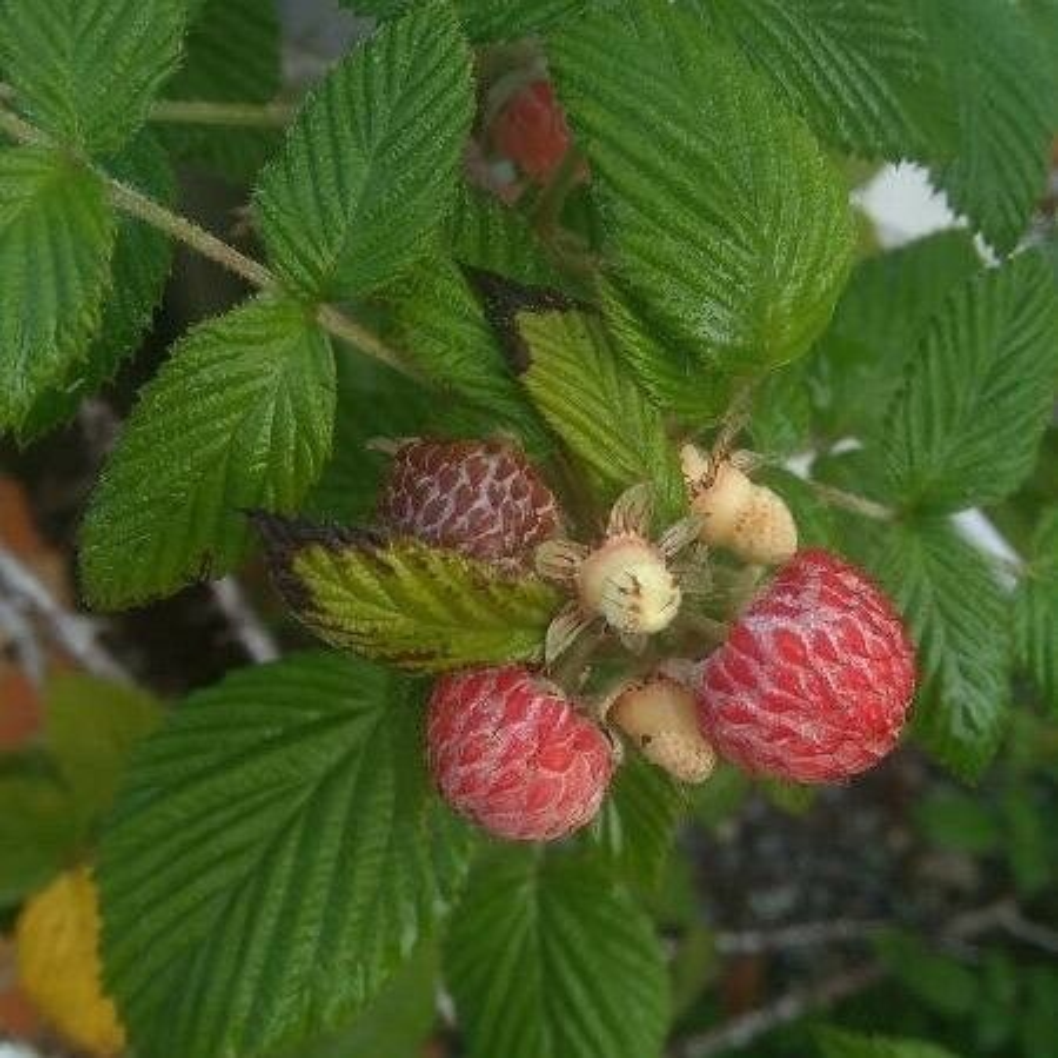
How big is the berry cluster seen at (635,596) along its longest side? (in cm) Roughly is fine. Just the number.
=> 4
Quick one: depth of the ripe red raspberry seen at (809,675)? (in cm) Roughly is fine. Just the number.
=> 18
Give me the depth of the green serrated leaf seen at (210,452). (in cm) Roughly is fine. Just the number.
=> 19
